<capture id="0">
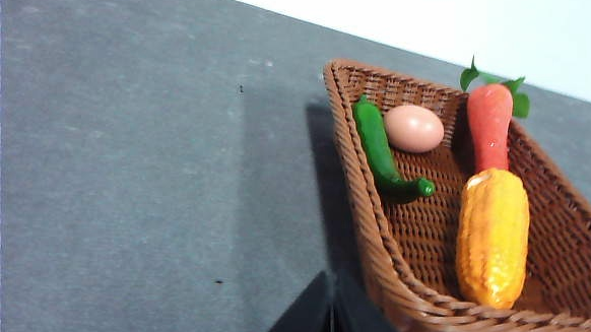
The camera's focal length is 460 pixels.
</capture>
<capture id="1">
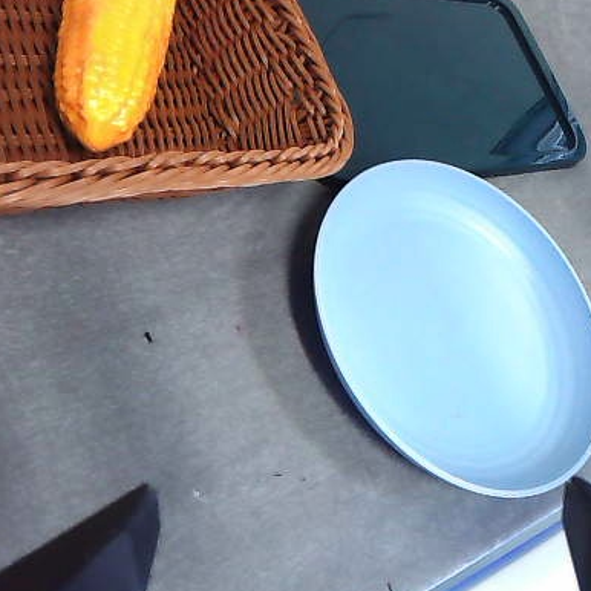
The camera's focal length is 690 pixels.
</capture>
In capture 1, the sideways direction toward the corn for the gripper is left.
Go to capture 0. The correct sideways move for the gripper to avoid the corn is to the left.
